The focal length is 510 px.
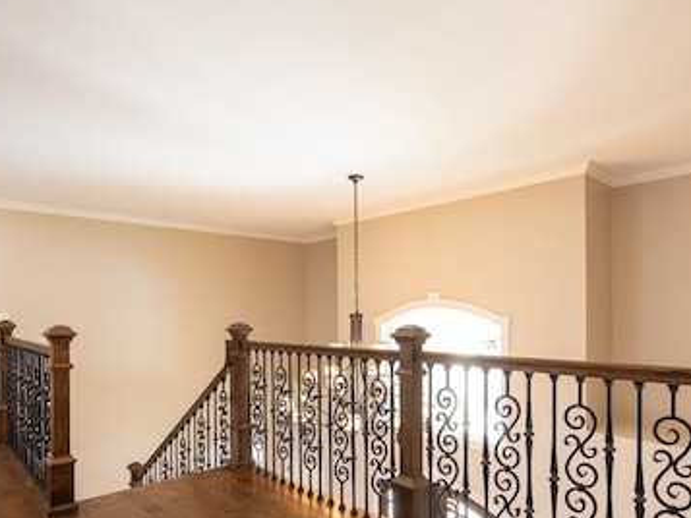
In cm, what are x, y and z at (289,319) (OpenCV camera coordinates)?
(-97, 110, 884)

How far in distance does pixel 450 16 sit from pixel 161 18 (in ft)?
4.54

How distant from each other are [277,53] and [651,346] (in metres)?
4.28

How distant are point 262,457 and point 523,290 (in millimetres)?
3010

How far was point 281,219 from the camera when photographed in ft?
24.4

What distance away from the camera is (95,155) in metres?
4.64

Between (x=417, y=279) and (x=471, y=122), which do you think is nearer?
(x=471, y=122)

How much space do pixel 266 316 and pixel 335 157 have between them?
174 inches

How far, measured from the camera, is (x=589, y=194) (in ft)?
16.1

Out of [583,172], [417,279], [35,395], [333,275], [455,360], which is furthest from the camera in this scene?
[333,275]

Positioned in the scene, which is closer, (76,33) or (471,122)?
(76,33)

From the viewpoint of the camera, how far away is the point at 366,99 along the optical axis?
3522mm

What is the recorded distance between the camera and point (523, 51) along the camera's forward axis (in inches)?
116

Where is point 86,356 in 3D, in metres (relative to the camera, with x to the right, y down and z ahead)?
(-3.36, 1.30, 6.58)

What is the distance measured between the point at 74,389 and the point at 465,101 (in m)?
5.83

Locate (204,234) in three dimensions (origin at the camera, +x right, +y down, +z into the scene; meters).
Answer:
(-2.17, -0.33, 7.99)

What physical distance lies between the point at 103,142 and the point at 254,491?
2997 mm

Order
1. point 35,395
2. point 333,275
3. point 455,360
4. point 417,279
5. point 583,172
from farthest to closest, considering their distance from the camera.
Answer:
point 333,275
point 417,279
point 583,172
point 35,395
point 455,360

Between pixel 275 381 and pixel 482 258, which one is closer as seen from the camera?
pixel 275 381

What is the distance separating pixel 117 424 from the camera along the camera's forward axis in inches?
262

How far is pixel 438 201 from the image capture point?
19.9 feet

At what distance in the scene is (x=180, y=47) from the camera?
288cm

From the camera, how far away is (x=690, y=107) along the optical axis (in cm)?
366
